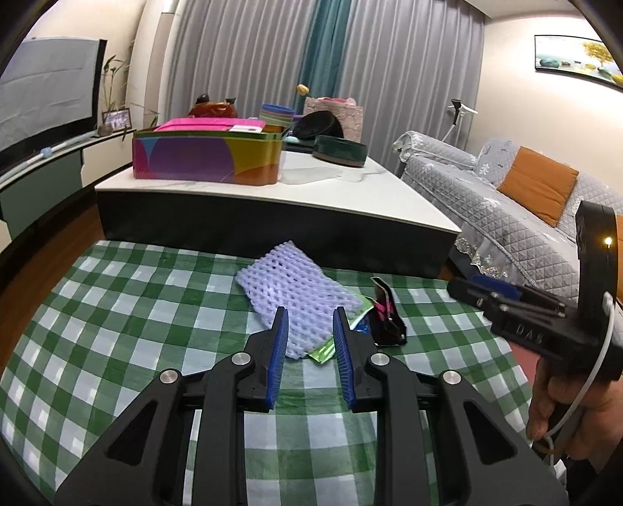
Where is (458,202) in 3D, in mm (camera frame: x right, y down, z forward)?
(708, -247, 981)

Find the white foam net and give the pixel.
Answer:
(296, 296)

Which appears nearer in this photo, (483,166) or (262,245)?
(262,245)

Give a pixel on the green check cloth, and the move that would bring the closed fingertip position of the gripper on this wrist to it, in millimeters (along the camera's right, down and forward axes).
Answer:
[117, 311], offset (-230, 34, 78)

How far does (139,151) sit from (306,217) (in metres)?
0.28

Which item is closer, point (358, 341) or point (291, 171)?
point (358, 341)

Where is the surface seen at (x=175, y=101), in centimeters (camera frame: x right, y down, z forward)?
(-123.2, -138.4, 158.1)

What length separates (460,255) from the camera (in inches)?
37.84

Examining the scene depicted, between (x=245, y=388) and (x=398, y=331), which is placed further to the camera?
(x=398, y=331)

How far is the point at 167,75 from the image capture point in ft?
4.09

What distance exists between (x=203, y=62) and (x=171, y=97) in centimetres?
42.1

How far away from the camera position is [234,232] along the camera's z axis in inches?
12.31

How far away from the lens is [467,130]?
182.4cm

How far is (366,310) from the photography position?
256mm

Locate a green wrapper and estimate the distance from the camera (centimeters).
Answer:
[325, 352], 22.1 centimeters

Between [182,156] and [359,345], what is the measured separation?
0.33 meters

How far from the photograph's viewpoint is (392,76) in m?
1.63

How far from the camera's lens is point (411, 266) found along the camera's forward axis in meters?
0.36

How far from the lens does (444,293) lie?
35.7 centimetres

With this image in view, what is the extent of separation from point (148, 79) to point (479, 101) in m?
2.95
